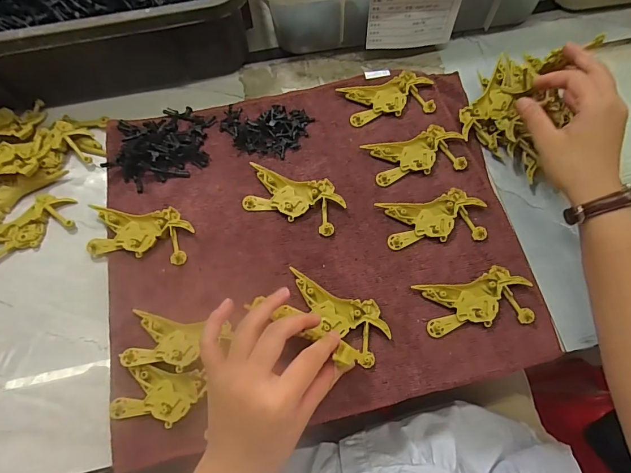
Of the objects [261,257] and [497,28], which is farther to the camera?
[497,28]

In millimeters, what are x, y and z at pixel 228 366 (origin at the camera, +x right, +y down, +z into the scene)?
(-60, 91, 276)

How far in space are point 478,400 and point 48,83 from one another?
0.625 metres

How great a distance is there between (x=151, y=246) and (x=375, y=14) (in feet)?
1.104

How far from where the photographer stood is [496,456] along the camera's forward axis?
1.306 feet

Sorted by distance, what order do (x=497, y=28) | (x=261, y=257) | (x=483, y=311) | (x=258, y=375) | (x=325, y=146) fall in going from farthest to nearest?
(x=497, y=28), (x=325, y=146), (x=261, y=257), (x=483, y=311), (x=258, y=375)

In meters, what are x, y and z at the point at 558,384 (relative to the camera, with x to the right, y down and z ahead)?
(0.407, 0.247, 0.628)

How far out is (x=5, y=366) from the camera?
35.8 centimetres

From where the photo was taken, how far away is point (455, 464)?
1.118 ft

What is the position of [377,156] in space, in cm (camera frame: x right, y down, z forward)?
(6.7, -8.5, 40.9)

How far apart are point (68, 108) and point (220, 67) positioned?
176 mm

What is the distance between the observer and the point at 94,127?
0.439m

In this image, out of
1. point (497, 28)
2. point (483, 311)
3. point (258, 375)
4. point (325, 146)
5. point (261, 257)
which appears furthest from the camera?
point (497, 28)

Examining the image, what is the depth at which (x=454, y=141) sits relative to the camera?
0.408 meters

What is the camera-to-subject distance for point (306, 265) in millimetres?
376

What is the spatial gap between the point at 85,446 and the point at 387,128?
40.8 cm

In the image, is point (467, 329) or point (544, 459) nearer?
point (467, 329)

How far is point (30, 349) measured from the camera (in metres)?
0.363

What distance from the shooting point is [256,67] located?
46.9 centimetres

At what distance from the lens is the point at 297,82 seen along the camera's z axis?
458 millimetres

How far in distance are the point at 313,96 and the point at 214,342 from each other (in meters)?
0.292

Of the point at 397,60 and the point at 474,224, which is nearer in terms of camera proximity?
the point at 474,224

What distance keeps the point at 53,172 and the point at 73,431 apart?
25.3 centimetres
